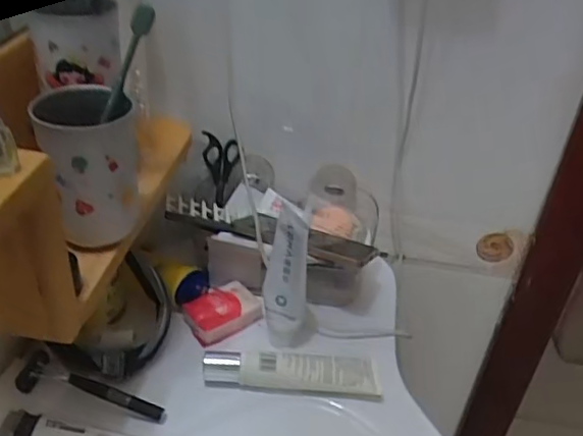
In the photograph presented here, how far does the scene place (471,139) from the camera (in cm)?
86.0

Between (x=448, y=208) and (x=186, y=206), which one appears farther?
(x=448, y=208)

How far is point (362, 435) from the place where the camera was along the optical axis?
60.3 centimetres

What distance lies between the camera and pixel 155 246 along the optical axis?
0.744 m

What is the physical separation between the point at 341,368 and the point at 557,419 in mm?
1468

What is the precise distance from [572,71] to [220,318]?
1.808 ft

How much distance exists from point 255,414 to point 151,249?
0.248m

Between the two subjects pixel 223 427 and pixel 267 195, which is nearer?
pixel 223 427

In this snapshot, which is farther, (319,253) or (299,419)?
(319,253)

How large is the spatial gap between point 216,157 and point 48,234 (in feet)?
1.303

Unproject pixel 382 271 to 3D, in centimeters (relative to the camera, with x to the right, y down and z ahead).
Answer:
(11.7, 6.8, 78.5)

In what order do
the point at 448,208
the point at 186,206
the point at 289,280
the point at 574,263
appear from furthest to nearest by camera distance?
the point at 448,208
the point at 574,263
the point at 186,206
the point at 289,280

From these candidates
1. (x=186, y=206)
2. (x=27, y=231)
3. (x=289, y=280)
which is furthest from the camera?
(x=186, y=206)

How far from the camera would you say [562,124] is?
908 millimetres

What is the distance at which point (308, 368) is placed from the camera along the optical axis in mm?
619

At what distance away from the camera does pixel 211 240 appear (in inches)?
27.66

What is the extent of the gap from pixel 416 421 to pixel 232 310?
22.9 centimetres

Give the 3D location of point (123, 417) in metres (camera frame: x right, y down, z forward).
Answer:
(-0.160, 0.190, 0.585)

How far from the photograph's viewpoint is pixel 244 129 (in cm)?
102.3

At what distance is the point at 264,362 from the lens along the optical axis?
622 millimetres

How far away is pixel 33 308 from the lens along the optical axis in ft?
1.401

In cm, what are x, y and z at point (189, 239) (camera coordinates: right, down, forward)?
(-12.3, 2.6, 73.5)

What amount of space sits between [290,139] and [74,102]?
0.578 meters
